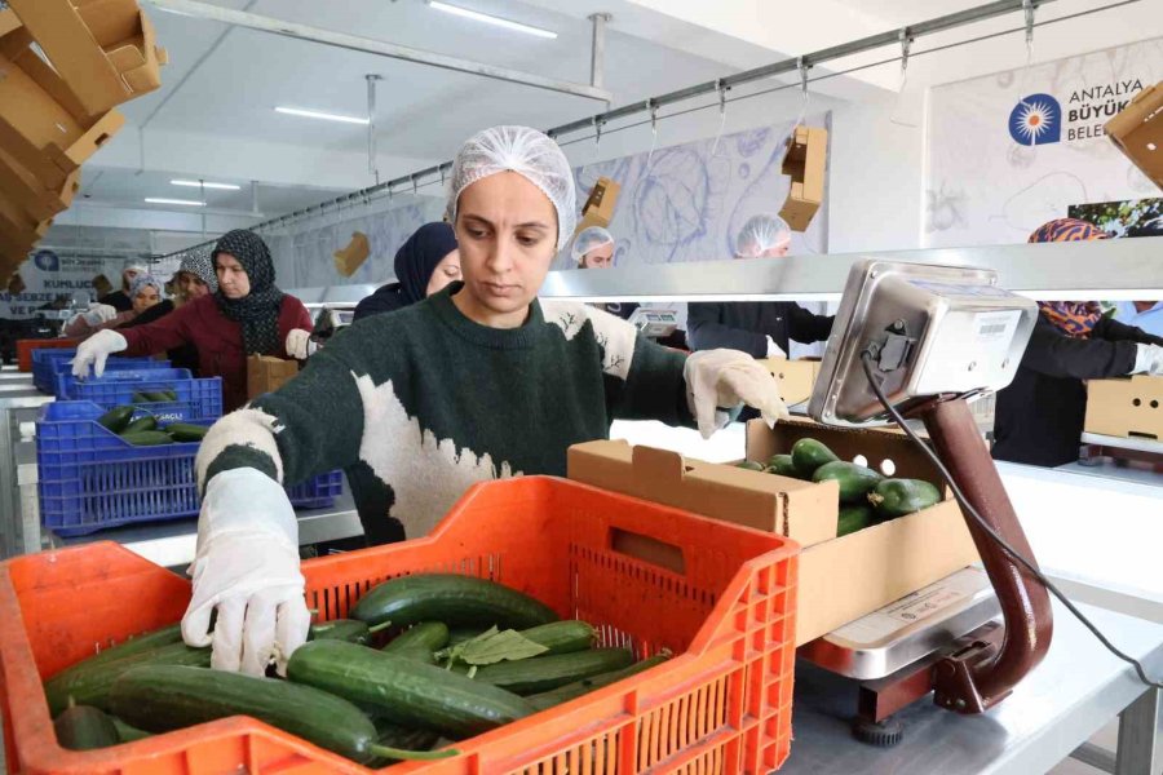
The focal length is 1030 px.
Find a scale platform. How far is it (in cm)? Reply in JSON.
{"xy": [907, 627], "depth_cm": 86.0}
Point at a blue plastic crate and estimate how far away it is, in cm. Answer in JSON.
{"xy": [124, 474], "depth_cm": 154.6}
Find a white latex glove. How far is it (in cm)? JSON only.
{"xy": [247, 576], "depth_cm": 74.4}
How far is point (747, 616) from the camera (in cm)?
71.7
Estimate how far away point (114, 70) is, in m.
1.23
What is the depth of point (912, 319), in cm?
78.1
